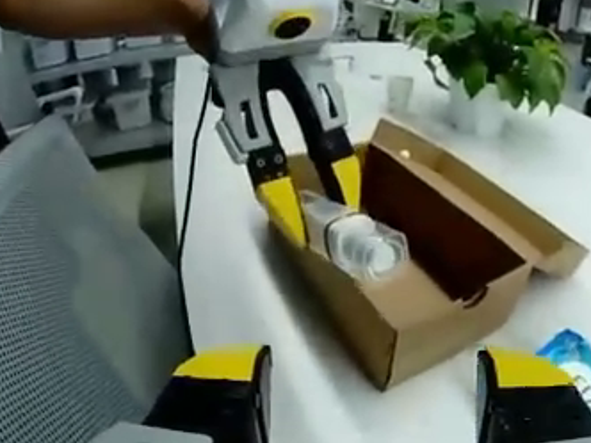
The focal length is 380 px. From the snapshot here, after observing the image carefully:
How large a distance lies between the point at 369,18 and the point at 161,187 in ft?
16.063

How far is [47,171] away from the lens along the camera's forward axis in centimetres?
25.4

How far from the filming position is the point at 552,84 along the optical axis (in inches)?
23.17

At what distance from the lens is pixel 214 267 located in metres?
0.437

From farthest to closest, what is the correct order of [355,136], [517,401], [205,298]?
[355,136] > [205,298] > [517,401]

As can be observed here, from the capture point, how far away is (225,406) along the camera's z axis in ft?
0.258

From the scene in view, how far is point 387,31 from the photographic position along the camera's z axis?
5250 millimetres

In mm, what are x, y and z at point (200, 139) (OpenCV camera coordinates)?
(-197, -159, 737)

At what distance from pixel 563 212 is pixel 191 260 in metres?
0.556

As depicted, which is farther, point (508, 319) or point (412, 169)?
point (412, 169)

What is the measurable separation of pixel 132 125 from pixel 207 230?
2349mm

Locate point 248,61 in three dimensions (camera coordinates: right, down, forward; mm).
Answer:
(-33, -101, 226)

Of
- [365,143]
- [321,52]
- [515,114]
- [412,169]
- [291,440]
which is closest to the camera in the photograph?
[321,52]

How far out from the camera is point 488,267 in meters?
0.338

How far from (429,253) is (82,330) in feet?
1.201

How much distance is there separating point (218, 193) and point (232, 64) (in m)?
0.359

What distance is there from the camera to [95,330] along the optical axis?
0.794 feet

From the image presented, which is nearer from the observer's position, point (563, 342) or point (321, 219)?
point (321, 219)

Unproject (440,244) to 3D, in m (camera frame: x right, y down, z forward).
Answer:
(0.162, 0.029, 0.404)

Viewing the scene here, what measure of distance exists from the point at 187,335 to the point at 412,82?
0.751m

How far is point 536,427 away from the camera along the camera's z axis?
5.8 centimetres

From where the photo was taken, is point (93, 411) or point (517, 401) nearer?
point (517, 401)

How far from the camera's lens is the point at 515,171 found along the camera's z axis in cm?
60.9
